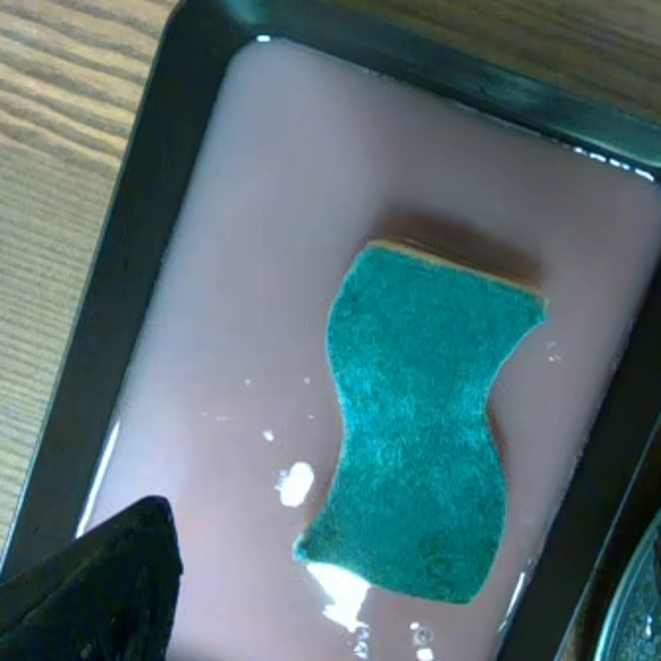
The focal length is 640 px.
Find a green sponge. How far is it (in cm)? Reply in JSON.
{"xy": [429, 324], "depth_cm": 21.2}
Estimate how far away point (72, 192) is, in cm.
23.8
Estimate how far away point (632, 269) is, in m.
0.237
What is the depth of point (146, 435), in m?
0.247
